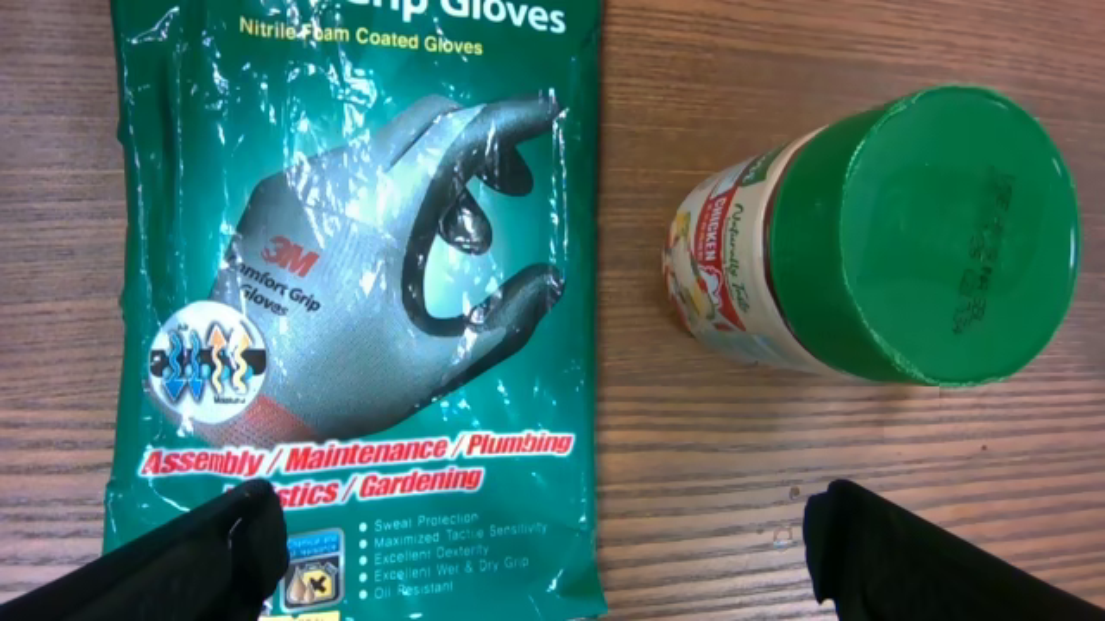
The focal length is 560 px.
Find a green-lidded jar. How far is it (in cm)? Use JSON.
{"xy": [872, 242], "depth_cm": 11.6}
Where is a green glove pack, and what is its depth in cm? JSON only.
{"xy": [361, 295], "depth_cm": 15.6}
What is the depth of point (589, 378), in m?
0.178
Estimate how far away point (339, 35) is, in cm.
15.2
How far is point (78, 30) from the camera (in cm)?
15.3
